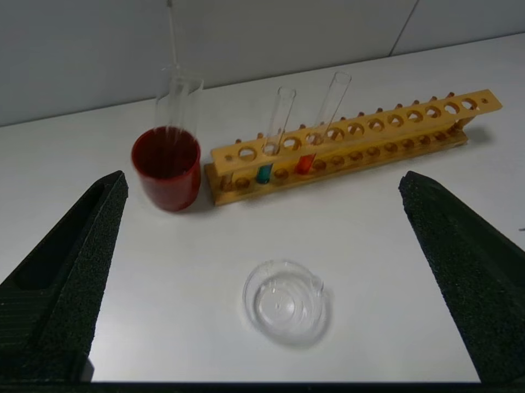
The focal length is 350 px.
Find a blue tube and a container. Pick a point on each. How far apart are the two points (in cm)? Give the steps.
Blue tube: at (266, 164), depth ≈ 43.1 cm
Container: at (285, 301), depth ≈ 43.0 cm
Gap across the image ≈ 16.8 cm
Depth gap = 43.1 - 43.0 = 0.1 cm
Straight-line distance = √(gap across the image² + depth gap²) = √(16.8² + 0.1²) = 16.8 cm
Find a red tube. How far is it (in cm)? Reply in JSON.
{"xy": [308, 160], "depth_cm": 48.1}
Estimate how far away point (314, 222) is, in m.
0.485
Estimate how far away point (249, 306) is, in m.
0.426
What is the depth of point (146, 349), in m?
0.401
